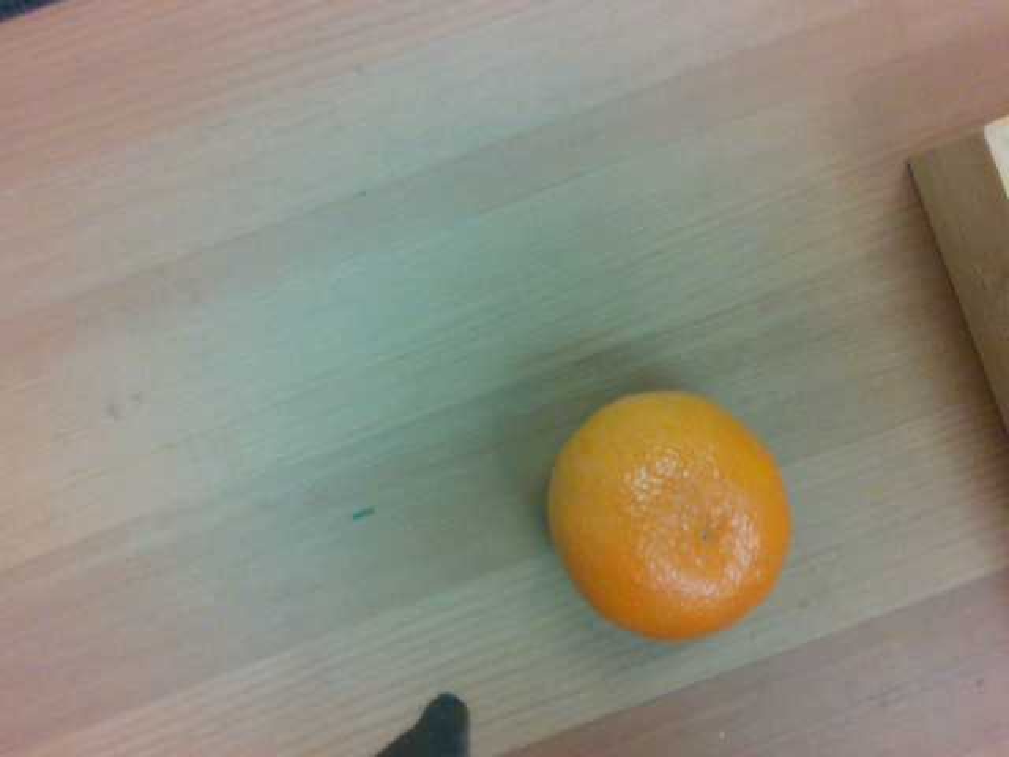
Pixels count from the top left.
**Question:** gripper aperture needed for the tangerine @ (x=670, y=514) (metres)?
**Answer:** 0.048 m

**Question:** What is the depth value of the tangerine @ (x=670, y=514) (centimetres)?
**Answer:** 19.1 cm

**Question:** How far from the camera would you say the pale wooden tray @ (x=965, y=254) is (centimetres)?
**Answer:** 22.1 cm

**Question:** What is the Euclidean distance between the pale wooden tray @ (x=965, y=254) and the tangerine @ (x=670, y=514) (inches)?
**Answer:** 3.8 in

